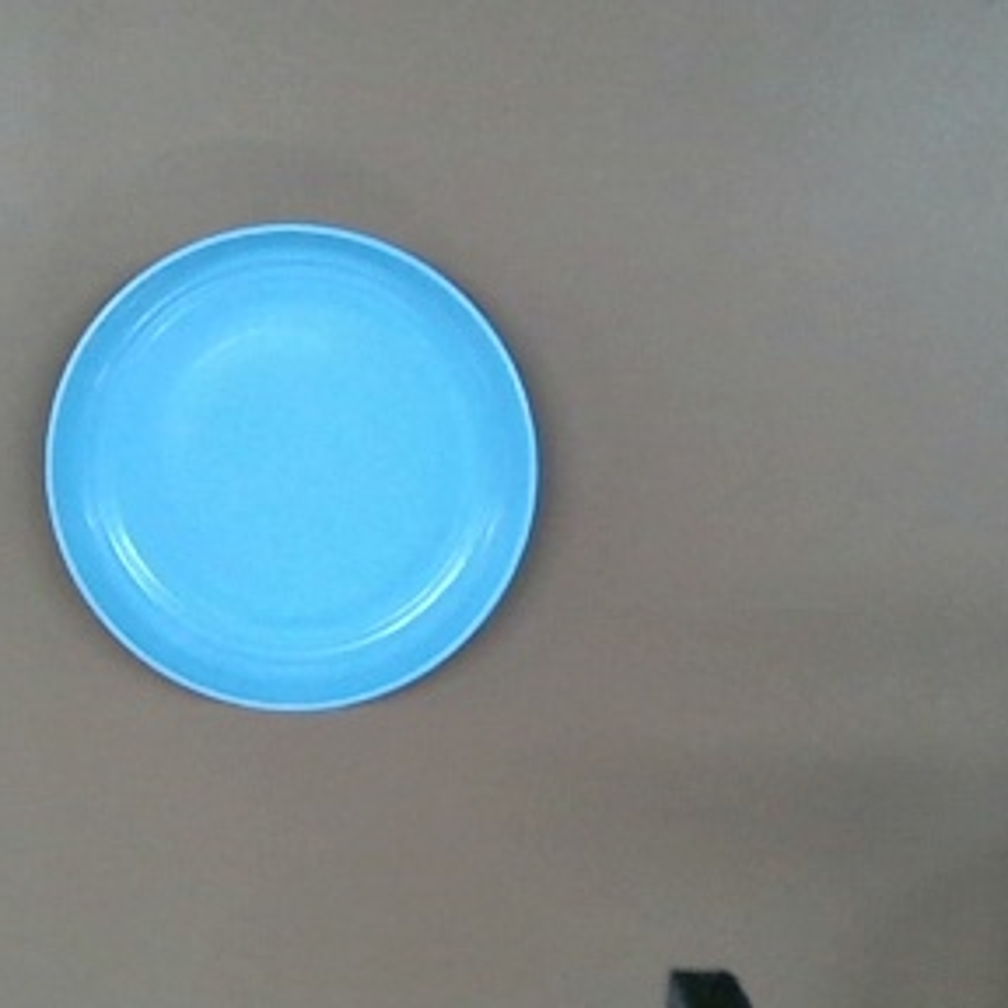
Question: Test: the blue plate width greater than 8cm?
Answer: yes

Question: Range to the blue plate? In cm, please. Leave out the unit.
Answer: 56.7

